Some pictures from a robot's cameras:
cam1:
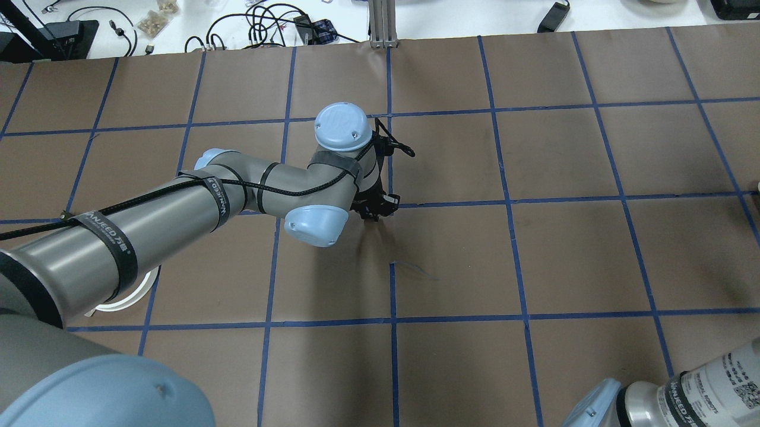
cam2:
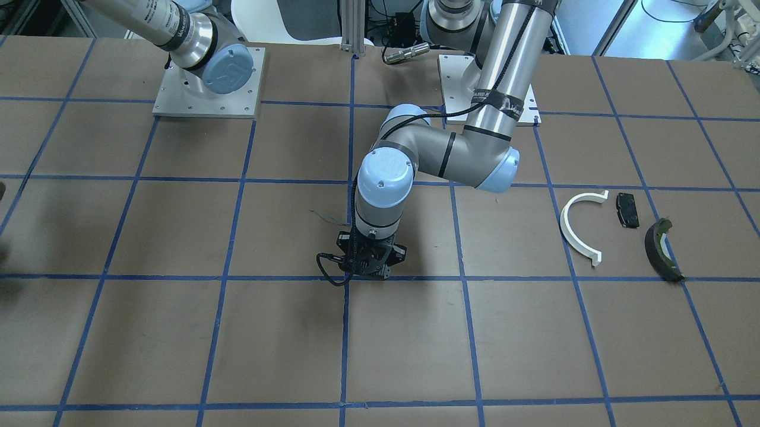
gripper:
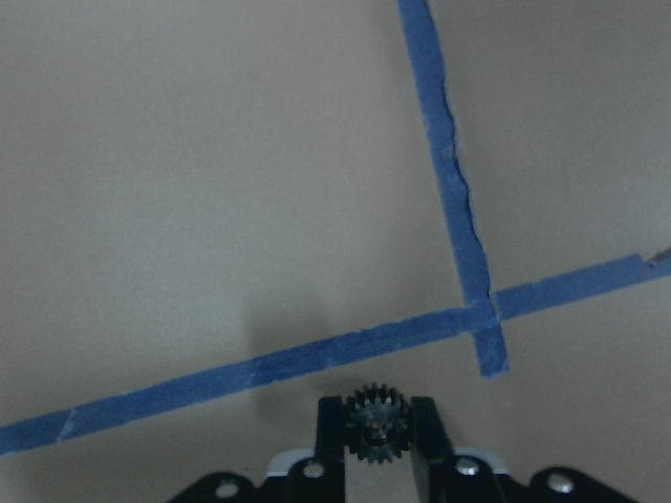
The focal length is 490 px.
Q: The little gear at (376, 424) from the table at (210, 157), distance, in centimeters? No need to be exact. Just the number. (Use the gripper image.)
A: 9
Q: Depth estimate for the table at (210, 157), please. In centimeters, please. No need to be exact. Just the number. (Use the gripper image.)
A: 15
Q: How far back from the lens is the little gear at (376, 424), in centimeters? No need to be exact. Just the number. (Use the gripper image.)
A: 14
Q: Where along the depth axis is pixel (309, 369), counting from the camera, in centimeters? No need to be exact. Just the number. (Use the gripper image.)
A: 16
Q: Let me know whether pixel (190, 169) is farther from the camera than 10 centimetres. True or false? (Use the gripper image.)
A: true
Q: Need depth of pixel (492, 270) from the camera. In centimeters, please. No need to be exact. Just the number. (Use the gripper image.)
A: 16
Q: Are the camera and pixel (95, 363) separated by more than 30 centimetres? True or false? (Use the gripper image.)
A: false
